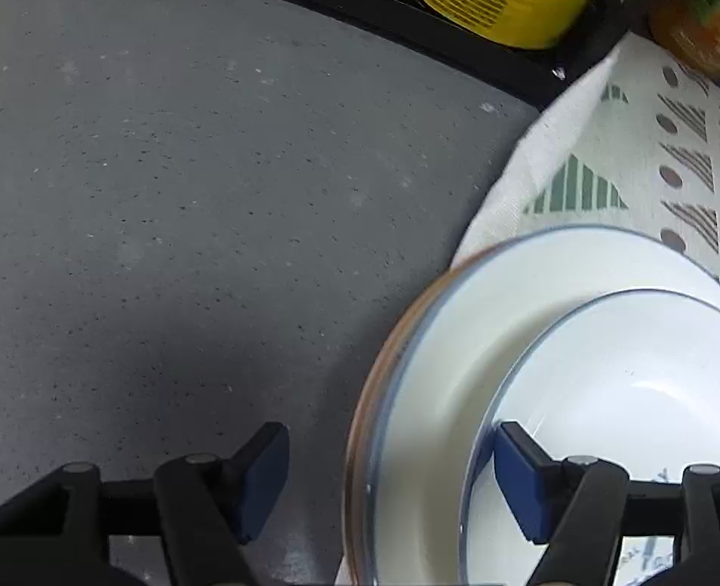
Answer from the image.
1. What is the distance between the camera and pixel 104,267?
7.4 inches
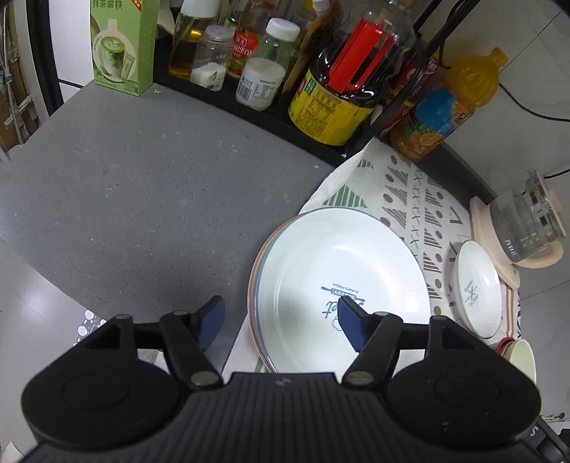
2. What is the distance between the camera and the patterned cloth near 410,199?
15.2 inches
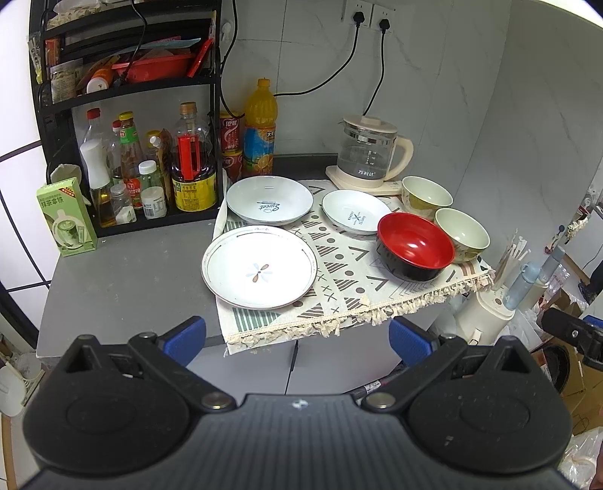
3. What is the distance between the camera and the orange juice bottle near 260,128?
24.5 inches
